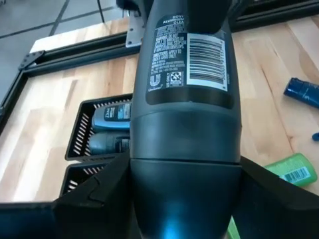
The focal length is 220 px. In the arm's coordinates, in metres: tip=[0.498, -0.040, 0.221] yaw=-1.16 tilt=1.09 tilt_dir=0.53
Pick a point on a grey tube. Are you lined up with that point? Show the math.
Grey tube: at (185, 120)
Going straight down, the gripper lands at: (179, 159)
Error right in the picture: about 0.008 m
Error up in the picture: about -0.011 m, after correcting for the viewing angle (in raw pixels, the point is above the landing spot)
Picture right, in the arm's axes = (cos(yaw), sin(yaw)) = (cos(-1.16), sin(-1.16)) = (0.399, -0.917)
Picture up, in the arm's axes = (-sin(yaw), cos(yaw)) = (0.917, 0.399)
Move = error right * picture right + error up * picture up = 0.008 * (0.399, -0.917) + (-0.011) * (0.917, 0.399) = (-0.007, -0.012) m
Goal = tip + move = (0.498, -0.040) + (-0.007, -0.012) = (0.491, -0.052) m
Length of the move = sqrt((-0.007)^2 + (-0.012)^2) = 0.014 m
Lined up (within 0.02 m)? 0.014 < 0.02, so yes
